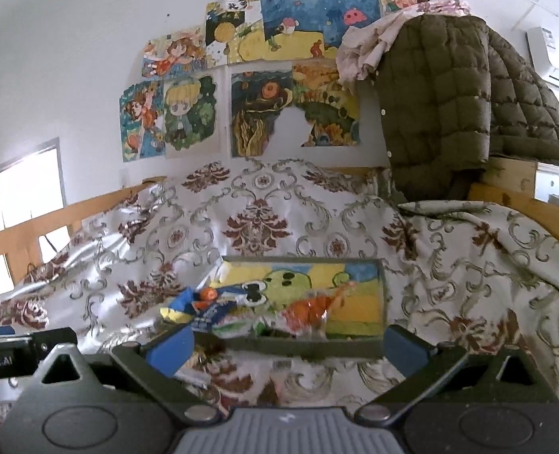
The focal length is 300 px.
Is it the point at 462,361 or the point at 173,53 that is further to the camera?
the point at 173,53

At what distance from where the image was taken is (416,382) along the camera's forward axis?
0.061 m

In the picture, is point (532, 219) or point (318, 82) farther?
point (318, 82)

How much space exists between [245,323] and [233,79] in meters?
1.070

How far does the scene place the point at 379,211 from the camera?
0.757 metres

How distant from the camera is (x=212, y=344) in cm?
41.3

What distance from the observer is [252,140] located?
47.70 inches

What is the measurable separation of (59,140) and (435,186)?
1.812m

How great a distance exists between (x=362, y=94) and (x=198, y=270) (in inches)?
37.57

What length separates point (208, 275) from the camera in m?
0.609

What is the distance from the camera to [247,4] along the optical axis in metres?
1.056

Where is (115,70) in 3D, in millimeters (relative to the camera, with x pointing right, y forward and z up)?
(-823, 1181, 808)

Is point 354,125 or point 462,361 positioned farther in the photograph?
point 354,125

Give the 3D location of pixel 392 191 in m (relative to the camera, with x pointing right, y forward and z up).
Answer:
(0.367, 0.923, 0.120)

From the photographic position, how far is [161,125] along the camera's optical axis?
1.231 meters

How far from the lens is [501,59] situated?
593 millimetres

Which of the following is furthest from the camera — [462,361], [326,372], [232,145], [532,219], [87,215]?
[232,145]

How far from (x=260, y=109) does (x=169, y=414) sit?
1247 millimetres

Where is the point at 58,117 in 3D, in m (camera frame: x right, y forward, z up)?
(-1.263, 1.269, 0.660)

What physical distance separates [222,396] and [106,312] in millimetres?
305

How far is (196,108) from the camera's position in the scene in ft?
3.935

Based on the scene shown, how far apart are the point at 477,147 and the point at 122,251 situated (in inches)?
35.11

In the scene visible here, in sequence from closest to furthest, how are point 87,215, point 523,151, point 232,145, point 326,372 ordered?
point 326,372
point 523,151
point 87,215
point 232,145
